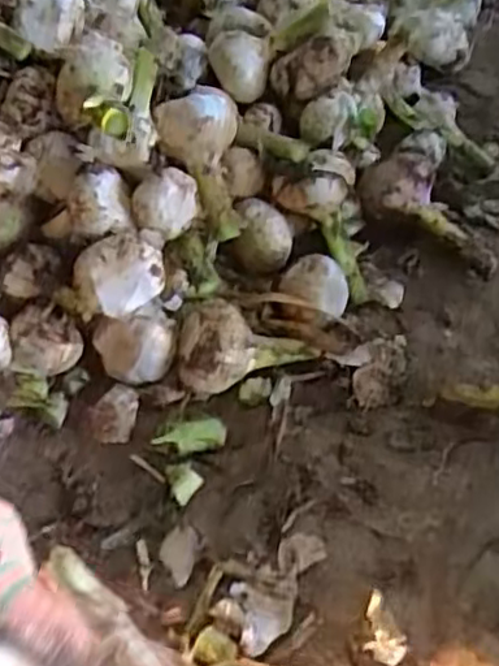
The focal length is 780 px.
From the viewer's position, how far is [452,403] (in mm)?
513

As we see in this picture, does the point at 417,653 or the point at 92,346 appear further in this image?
the point at 92,346

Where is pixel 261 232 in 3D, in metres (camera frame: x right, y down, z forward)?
(0.009, -0.075, 0.567)

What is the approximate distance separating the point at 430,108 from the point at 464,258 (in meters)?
0.150

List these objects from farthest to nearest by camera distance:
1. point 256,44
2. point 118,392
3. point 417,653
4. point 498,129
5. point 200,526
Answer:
point 498,129
point 256,44
point 118,392
point 200,526
point 417,653

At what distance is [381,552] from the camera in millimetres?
457

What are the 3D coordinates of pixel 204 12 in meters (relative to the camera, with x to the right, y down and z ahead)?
(-0.040, -0.289, 0.667)

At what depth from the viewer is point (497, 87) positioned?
29.38 inches

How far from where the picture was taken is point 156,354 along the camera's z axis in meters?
0.519

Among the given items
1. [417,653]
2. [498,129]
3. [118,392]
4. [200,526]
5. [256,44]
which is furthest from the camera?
[498,129]

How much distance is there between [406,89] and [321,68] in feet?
0.501

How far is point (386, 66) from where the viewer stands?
0.679 meters

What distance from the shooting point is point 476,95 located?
29.47 inches

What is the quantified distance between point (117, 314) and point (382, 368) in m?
0.182

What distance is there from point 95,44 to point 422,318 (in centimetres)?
31.0

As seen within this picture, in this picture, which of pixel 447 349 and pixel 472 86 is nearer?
pixel 447 349

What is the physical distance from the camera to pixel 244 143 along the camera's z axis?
57.8 cm

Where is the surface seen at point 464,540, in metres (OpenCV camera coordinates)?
(0.118, 0.112, 0.461)

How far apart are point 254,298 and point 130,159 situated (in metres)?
0.130

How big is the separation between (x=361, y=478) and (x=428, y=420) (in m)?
0.063

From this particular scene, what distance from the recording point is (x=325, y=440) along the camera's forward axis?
0.513 meters

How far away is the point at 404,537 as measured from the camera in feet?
1.513

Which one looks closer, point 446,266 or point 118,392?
point 118,392
